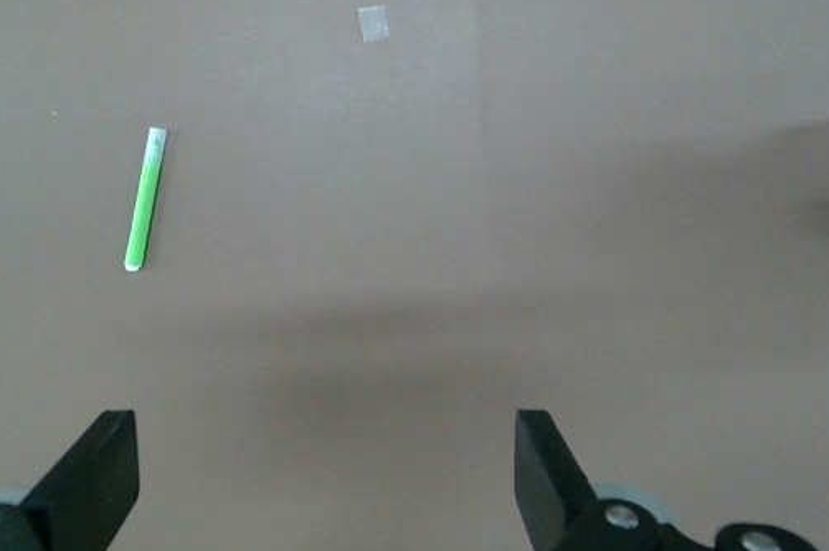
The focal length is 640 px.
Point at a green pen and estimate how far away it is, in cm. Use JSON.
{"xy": [156, 141], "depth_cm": 57.2}
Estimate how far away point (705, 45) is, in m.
0.563
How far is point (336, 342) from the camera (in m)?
0.580
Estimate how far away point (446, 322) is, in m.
0.577
